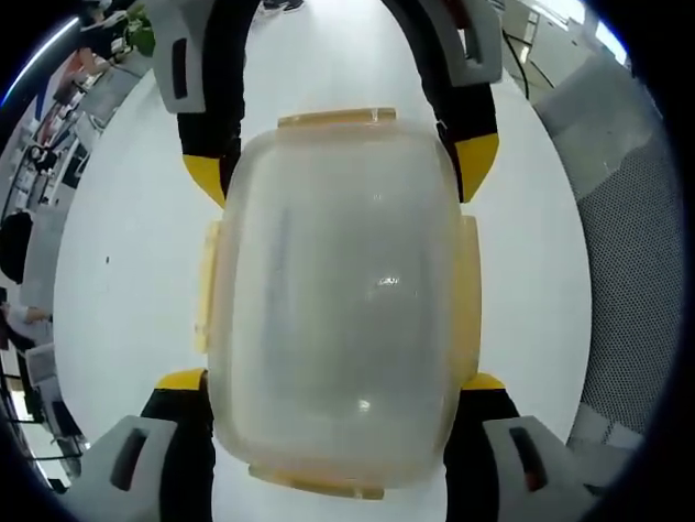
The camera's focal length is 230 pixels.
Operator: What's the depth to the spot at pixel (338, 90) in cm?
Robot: 19.8
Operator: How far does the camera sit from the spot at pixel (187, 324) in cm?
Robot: 16.3
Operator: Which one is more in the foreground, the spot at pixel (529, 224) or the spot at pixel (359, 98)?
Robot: spot at pixel (529, 224)
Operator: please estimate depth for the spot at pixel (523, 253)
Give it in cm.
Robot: 14.0
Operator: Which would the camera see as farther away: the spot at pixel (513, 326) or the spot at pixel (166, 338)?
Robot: spot at pixel (166, 338)
